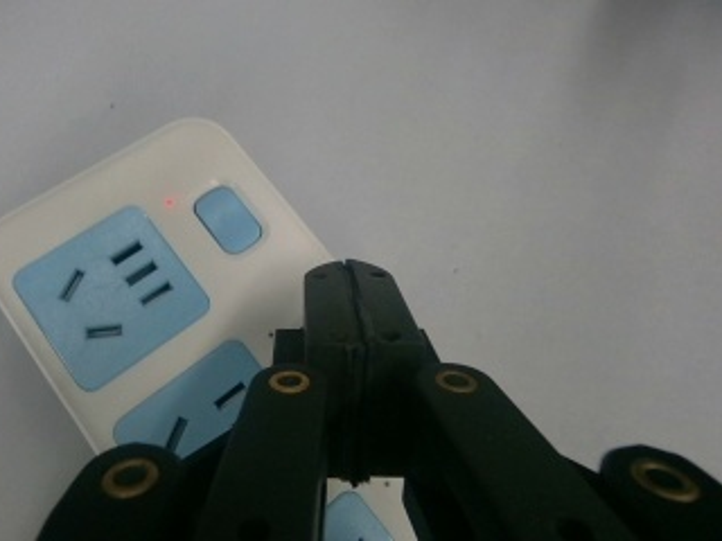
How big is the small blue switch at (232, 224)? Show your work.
Physical span ≈ 1.8 cm
Edges: (208, 194), (250, 247)
Span in pixels = √((250 − 208)² + (247 − 194)²) = 68 px
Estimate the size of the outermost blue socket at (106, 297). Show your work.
Physical span ≈ 3.4 cm
Edges: (48, 336), (173, 253)
Span in pixels = √((173 − 48)² + (336 − 253)²) = 150 px
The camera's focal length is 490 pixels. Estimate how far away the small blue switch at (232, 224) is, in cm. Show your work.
Distance = focal length × physical span ÷ span in pixels = 490 × 1.8 ÷ 68 = 13.0 cm
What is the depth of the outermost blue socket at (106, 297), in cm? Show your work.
Distance = focal length × physical span ÷ span in pixels = 490 × 3.4 ÷ 150 = 11.1 cm
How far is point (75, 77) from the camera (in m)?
0.166
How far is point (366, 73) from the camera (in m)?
0.182
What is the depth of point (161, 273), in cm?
11.8
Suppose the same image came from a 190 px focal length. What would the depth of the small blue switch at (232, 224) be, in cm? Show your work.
Distance = focal length × physical span ÷ span in pixels = 190 × 1.8 ÷ 68 = 5.0 cm
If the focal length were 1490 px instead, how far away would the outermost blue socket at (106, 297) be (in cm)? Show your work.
Distance = focal length × physical span ÷ span in pixels = 1490 × 3.4 ÷ 150 = 33.8 cm
